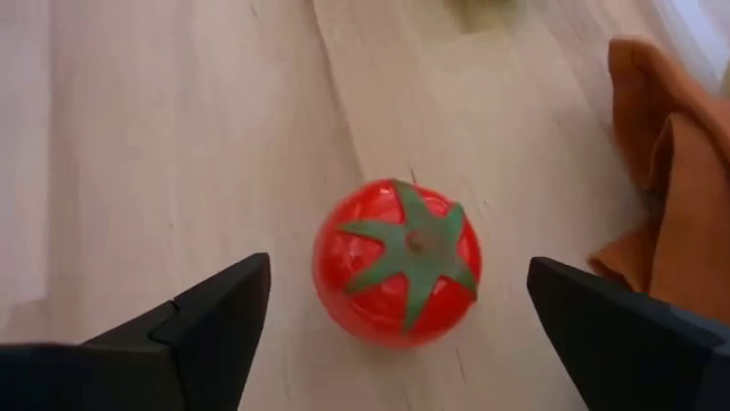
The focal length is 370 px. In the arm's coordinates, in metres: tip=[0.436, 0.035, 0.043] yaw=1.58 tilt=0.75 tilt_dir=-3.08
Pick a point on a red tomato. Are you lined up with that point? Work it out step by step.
Red tomato: pixel (397, 263)
Going straight down, the gripper lands at: (398, 272)
Error right in the image ≈ -0.001 m
Error up in the image ≈ 0.001 m
Image right, in the arm's axes = (cos(yaw), sin(yaw)) = (cos(1.58), sin(1.58)) = (-0.009, 1.000)
Image up, in the arm's axes = (-sin(yaw), cos(yaw)) = (-1.000, -0.009)
Move = error right × image right + error up × image up = -0.001 × (-0.009, 1.000) + 0.001 × (-1.000, -0.009) = (-0.001, -0.001) m
Goal = tip + move = (0.436, 0.035) + (-0.001, -0.001) = (0.435, 0.034) m
Distance to move = √((-0.001)² + (-0.001)²) = 0.001 m
Lined up (within 0.02 m)? 0.001 < 0.02, so yes
